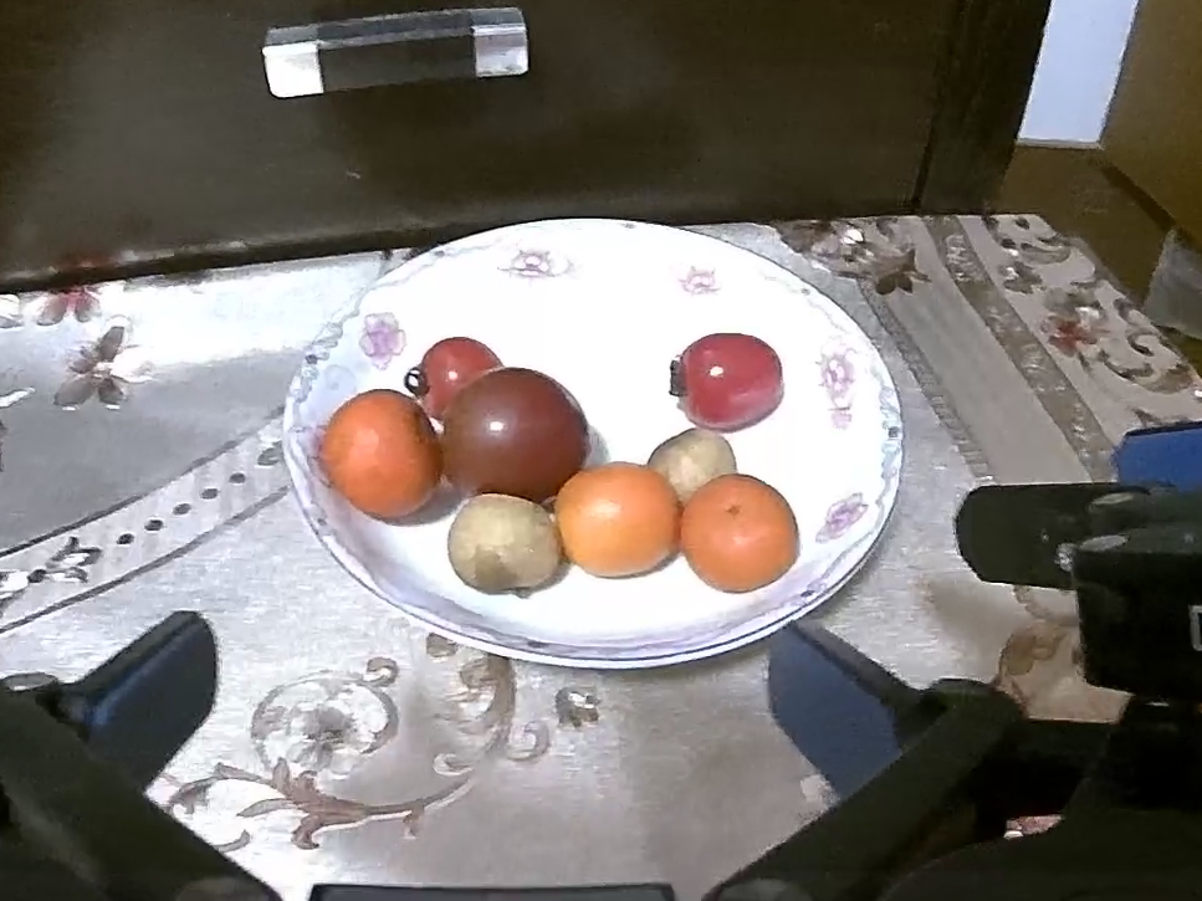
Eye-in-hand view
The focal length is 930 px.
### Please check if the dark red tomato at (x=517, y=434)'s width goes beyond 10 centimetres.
No

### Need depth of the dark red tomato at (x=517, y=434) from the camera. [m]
The depth is 0.245 metres.

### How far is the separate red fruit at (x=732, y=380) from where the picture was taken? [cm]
27.3 centimetres or so.

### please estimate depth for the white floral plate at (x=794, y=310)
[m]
It's about 0.295 metres away.

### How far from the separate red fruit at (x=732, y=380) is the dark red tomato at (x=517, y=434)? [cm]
I get 7.3 centimetres.

